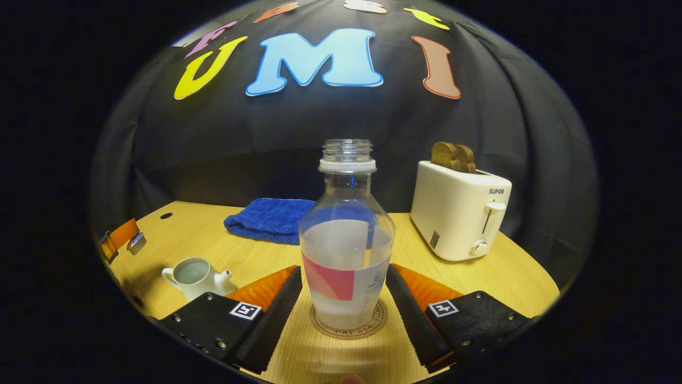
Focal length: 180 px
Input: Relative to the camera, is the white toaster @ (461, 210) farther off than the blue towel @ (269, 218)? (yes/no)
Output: no
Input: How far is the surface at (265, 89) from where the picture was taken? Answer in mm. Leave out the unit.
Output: 331
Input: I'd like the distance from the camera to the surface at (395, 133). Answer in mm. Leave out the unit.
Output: 381
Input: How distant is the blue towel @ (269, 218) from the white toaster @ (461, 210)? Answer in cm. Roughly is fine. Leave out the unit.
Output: 35
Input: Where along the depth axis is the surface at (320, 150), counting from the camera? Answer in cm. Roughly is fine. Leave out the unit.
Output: 40
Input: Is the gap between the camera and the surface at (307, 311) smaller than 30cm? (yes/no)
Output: yes
